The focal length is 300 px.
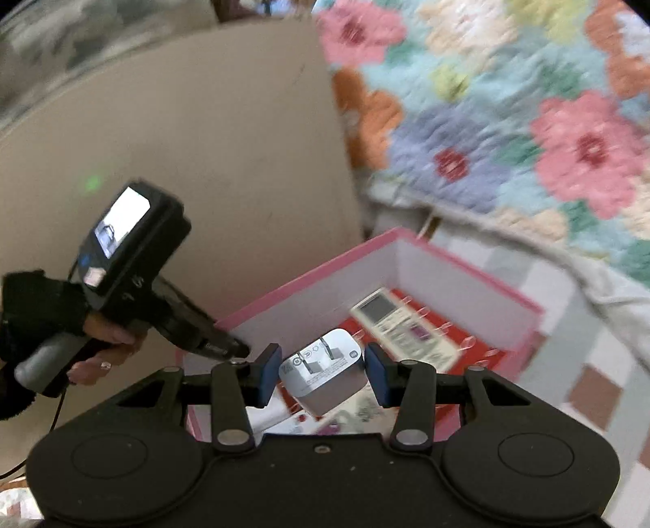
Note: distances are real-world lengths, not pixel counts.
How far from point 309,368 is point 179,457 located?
0.267ft

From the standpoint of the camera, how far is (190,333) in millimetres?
203

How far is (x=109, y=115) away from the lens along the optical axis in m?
0.206

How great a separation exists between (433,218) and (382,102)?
0.196 metres

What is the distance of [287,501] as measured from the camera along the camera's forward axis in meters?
0.041

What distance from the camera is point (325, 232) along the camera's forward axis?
1.358 ft

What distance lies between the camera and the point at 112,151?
0.741 ft

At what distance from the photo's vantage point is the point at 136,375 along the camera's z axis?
0.329m

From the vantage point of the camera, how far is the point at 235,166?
1.007 ft

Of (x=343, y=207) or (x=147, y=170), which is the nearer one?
(x=147, y=170)

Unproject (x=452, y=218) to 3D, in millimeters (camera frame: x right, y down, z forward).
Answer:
(183, -89, 386)

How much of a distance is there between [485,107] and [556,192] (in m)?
0.133

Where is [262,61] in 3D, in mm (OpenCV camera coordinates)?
(-63, -241, 262)

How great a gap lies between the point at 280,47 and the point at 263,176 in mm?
159

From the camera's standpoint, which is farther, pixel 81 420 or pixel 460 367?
pixel 460 367

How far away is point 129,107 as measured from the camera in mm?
214

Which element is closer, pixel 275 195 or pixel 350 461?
pixel 350 461

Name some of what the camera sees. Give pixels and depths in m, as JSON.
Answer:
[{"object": "flowered quilt", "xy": [528, 121], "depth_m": 0.262}, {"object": "open pink cardboard box", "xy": [308, 284], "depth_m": 0.330}]
